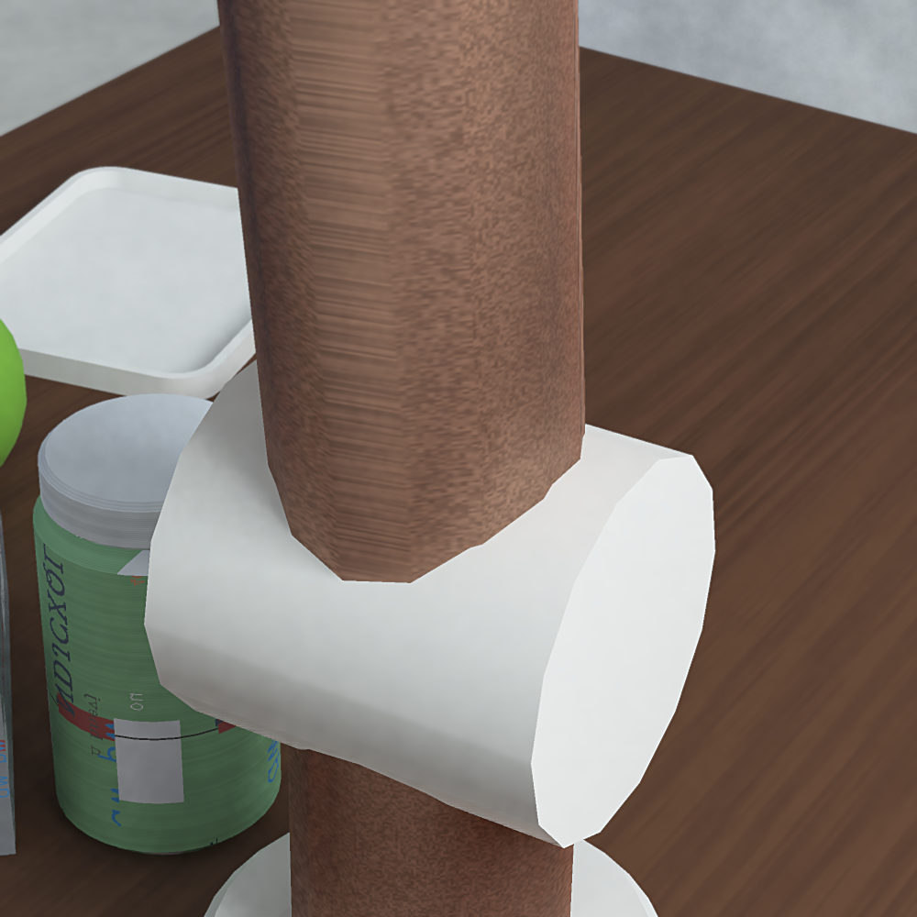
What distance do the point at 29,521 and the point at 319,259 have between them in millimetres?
396

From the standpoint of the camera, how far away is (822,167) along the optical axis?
112.8 centimetres

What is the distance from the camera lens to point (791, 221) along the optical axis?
108.2 centimetres

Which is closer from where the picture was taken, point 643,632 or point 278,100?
point 278,100

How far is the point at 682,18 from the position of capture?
1356 millimetres

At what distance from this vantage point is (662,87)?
1.200 m

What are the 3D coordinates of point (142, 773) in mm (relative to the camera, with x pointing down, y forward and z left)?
(86, 708, 87)

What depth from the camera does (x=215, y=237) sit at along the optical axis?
105.5 cm

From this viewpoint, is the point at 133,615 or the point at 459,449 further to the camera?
the point at 133,615

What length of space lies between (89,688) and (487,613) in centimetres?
19.3

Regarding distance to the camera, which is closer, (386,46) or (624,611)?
(386,46)

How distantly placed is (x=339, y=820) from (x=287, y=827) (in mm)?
149

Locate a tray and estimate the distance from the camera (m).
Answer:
[130,284], 1.019 m

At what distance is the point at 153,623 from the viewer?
1.902ft

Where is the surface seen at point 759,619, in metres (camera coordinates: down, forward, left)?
(0.052, 0.834, -0.097)

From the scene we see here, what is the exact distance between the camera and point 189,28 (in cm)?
282.8

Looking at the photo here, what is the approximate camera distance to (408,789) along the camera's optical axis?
58.2cm

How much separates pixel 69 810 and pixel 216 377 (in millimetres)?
255
